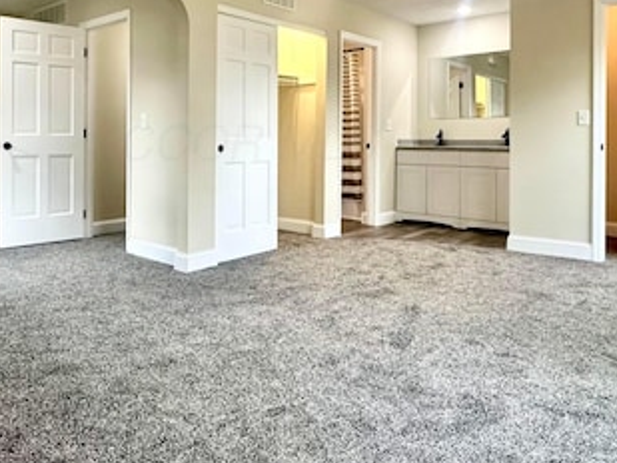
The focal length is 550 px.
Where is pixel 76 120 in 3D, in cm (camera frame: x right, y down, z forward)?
(-223, -107, 495)

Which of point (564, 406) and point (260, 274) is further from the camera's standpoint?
point (260, 274)

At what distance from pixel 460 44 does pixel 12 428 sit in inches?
235

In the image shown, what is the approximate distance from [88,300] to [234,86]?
200cm

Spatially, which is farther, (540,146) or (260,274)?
(540,146)

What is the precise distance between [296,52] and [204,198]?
2.39m

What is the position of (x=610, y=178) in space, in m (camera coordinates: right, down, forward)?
(2.99, -0.59, 5.87)

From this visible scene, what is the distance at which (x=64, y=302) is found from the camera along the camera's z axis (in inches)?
127

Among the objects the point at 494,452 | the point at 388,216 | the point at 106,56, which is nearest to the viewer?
the point at 494,452

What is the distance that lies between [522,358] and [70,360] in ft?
6.54

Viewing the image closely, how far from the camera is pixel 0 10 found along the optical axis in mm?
5524

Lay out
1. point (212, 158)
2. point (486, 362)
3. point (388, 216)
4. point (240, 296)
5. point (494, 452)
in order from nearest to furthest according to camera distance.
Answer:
point (494, 452) → point (486, 362) → point (240, 296) → point (212, 158) → point (388, 216)

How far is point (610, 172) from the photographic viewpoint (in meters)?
5.86

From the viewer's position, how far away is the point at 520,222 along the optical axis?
4943 mm

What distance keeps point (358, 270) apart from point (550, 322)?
1.37 m

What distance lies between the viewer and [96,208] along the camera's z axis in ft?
17.6

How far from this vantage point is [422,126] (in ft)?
22.1

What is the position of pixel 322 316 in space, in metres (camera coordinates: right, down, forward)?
(0.06, 0.44, 3.14)

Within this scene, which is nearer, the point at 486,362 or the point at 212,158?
the point at 486,362

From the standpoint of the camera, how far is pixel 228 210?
440cm

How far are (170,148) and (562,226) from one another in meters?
3.22

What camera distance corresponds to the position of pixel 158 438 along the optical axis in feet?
6.19

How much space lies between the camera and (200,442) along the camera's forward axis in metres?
1.88
